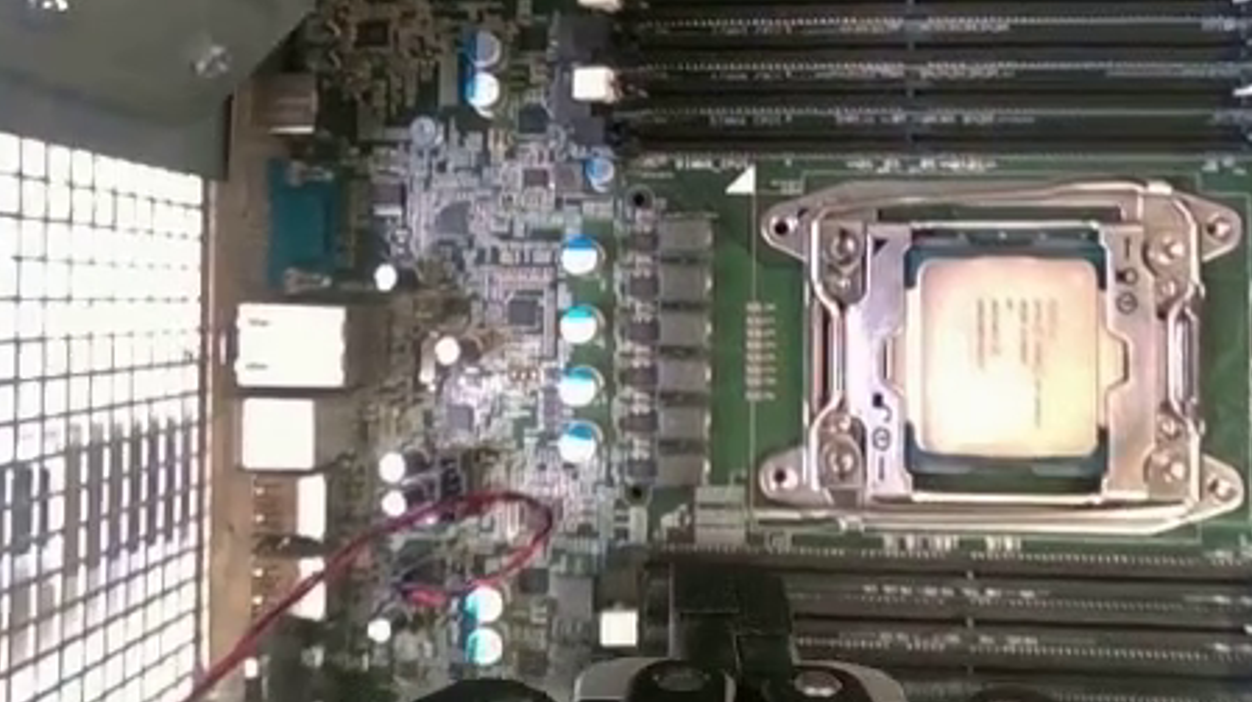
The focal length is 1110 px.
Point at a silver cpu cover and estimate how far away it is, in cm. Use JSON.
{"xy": [1005, 332], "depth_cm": 23.3}
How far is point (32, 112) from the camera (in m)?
0.167
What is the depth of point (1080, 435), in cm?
23.2
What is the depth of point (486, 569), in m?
0.250
